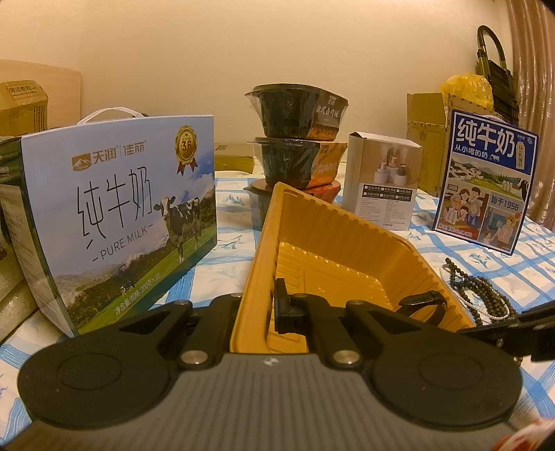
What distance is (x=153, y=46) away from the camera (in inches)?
37.17

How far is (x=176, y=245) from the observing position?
29.8 centimetres

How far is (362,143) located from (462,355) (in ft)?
1.498

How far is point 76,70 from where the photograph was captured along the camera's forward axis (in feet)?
2.827

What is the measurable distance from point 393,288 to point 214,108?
1.101 metres

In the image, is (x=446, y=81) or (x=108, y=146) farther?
(x=446, y=81)

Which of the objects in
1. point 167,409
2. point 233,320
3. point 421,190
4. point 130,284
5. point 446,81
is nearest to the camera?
point 167,409

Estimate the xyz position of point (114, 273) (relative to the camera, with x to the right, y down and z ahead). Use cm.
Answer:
(-14.1, 5.0, 20.3)

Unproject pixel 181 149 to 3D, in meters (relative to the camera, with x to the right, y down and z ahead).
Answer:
(-0.101, -0.081, 0.279)

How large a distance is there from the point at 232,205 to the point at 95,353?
20.63 inches

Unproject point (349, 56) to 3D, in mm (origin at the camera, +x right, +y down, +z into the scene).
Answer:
(404, -820, 1063)

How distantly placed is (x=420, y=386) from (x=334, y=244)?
0.286 meters

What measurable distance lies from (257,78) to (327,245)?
103.4 cm

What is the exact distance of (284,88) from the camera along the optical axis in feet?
1.172

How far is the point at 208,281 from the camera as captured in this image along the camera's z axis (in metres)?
0.315

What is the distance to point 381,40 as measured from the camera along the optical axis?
1030 millimetres

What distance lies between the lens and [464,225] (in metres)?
0.452

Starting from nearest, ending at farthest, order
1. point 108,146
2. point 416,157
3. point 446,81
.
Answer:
1. point 108,146
2. point 416,157
3. point 446,81

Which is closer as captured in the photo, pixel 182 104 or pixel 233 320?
pixel 233 320

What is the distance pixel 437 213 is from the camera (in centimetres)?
49.1

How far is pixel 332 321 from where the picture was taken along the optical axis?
0.261 ft

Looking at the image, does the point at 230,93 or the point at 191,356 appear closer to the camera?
the point at 191,356

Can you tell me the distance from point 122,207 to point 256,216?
288 millimetres
